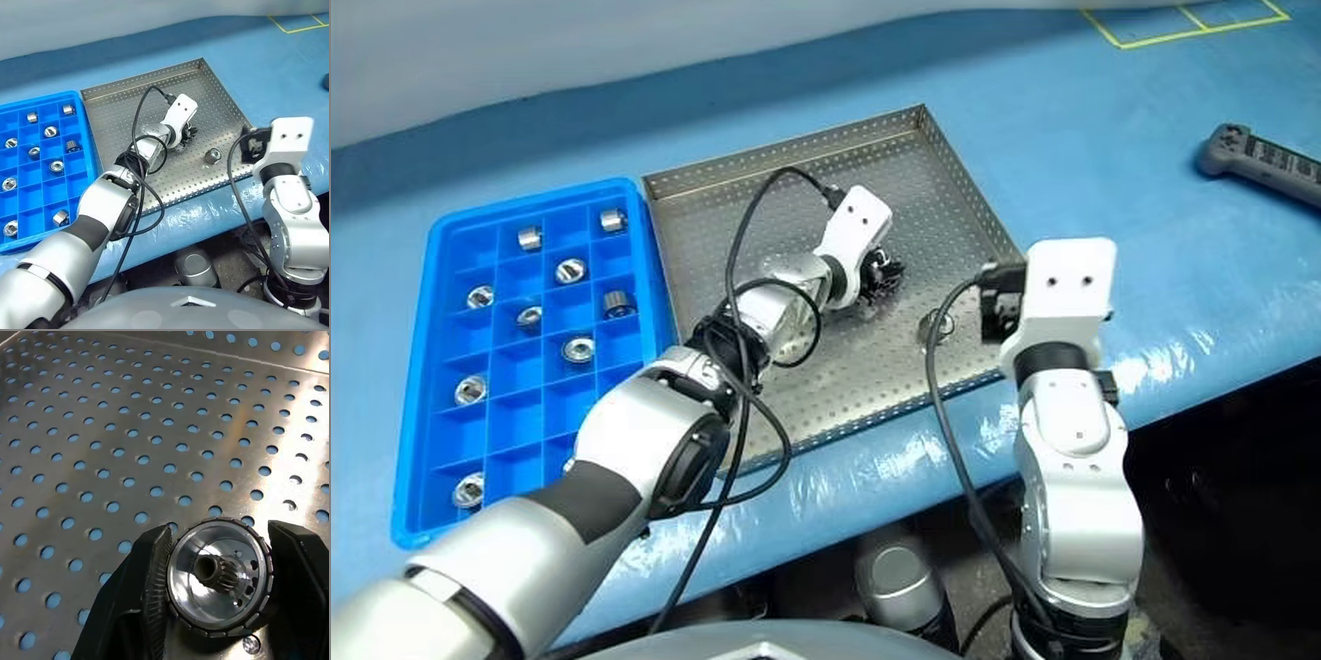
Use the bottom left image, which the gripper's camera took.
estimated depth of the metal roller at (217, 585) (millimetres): 88
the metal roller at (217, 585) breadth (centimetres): 3
